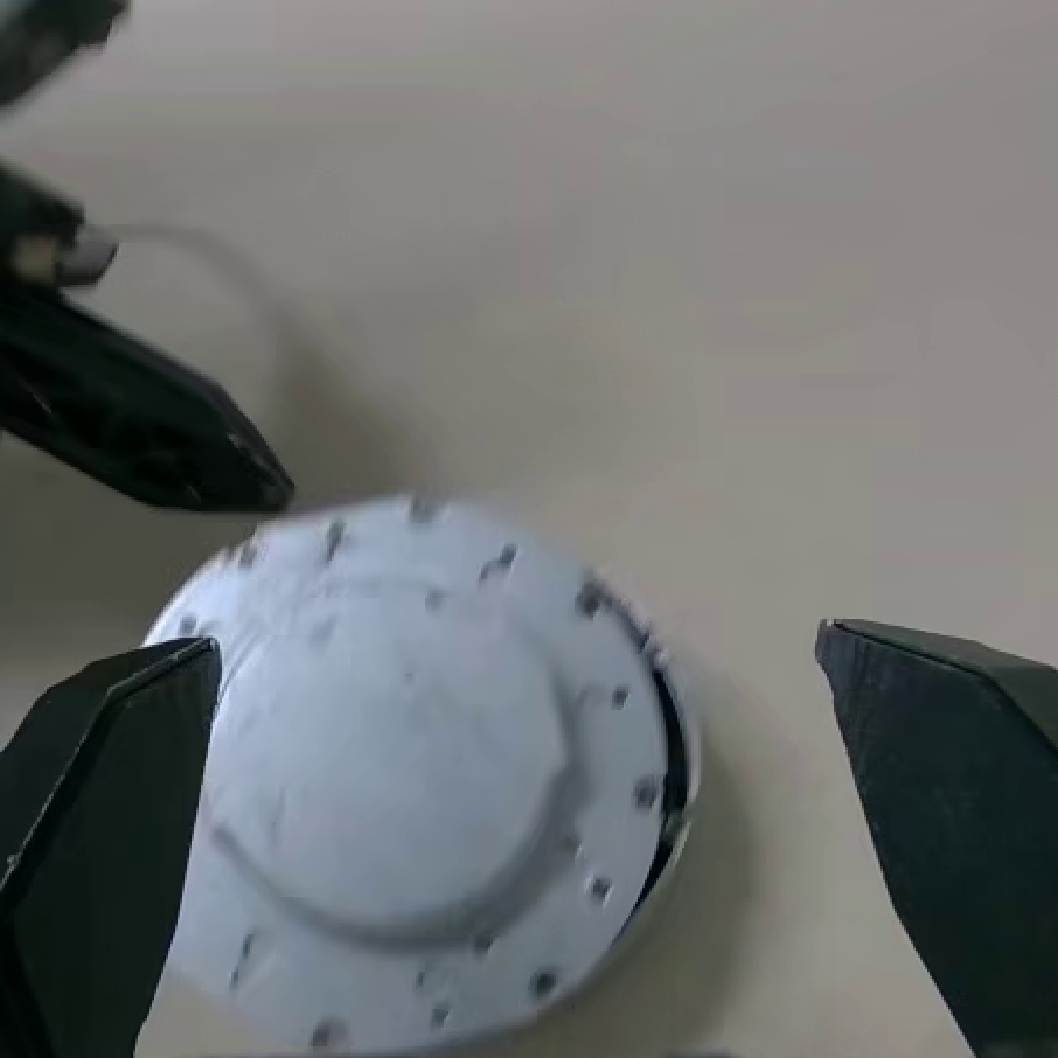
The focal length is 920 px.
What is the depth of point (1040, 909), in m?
0.067
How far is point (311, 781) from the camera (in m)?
0.143
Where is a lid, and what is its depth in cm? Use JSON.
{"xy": [437, 774], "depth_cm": 14.1}
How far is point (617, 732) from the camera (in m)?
0.146
